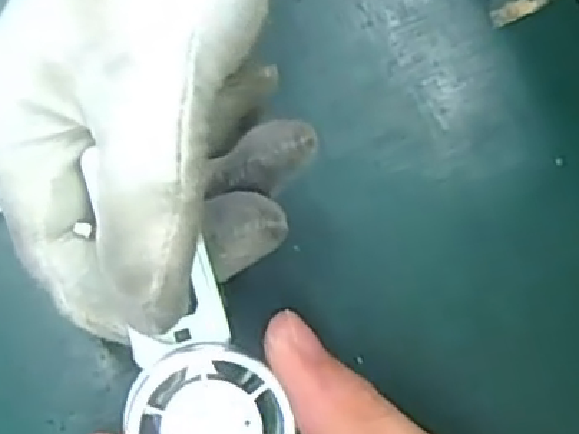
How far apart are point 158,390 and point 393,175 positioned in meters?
0.127

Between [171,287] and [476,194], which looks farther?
[476,194]

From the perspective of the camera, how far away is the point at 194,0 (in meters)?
0.188

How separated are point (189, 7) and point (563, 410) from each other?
18.1 cm

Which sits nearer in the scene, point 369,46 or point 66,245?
point 66,245

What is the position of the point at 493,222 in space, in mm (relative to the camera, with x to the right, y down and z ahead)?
(69, 2, 294)

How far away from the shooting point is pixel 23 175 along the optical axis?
201 mm

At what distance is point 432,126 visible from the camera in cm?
29.4

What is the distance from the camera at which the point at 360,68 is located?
0.977ft

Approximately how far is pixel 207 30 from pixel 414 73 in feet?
0.421

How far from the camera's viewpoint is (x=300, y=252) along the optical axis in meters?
0.281

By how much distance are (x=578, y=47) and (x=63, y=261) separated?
0.198 metres

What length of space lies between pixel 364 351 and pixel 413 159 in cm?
6.7

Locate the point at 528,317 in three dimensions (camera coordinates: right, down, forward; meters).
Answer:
(0.078, 0.033, 0.290)

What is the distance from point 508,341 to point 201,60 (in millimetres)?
157

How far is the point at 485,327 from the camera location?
288 millimetres

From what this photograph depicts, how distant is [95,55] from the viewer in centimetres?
18.7

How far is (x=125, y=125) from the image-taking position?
18.5cm

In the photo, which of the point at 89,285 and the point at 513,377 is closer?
the point at 89,285

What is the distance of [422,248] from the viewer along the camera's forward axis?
0.290 m

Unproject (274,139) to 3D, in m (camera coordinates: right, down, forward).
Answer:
(-0.004, -0.020, 0.216)
